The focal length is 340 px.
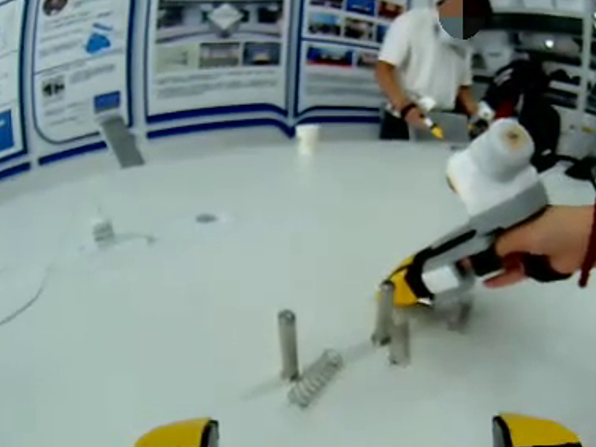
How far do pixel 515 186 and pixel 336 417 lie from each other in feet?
0.678

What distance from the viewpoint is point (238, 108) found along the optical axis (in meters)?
2.177

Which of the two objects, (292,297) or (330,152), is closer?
(292,297)

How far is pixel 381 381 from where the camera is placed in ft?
0.735

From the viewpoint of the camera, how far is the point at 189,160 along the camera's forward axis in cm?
96.6

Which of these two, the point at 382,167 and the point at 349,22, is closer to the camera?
the point at 382,167

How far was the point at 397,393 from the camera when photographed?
211mm

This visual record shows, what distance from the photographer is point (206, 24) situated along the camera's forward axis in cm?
184.1

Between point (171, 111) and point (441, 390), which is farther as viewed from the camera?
point (171, 111)

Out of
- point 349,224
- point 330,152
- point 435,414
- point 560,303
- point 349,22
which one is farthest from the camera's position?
point 349,22

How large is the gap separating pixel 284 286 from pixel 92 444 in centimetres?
24.4

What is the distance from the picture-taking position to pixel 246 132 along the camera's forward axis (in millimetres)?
2267

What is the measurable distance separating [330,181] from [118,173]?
2.112 ft

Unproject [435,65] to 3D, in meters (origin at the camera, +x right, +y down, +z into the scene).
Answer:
(0.596, -0.748, 1.338)

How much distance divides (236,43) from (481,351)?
7.391 feet

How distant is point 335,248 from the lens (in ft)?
1.409

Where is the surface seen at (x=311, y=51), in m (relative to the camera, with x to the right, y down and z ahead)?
(0.056, -1.247, 2.209)

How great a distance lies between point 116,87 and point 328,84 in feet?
4.906

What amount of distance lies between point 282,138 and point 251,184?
1.782 metres

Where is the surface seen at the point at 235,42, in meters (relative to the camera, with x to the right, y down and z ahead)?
(-0.448, -1.199, 1.971)

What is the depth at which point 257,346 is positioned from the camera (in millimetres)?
266

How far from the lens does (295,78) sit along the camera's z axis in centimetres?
225.1

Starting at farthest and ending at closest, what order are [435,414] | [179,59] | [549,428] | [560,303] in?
1. [179,59]
2. [560,303]
3. [435,414]
4. [549,428]
